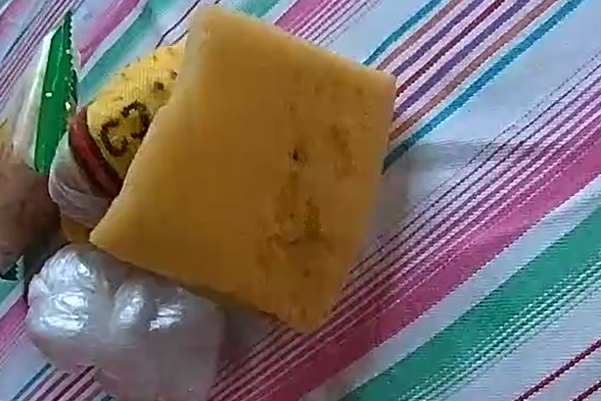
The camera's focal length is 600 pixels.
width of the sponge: 2.3 in
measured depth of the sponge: 5.3 in
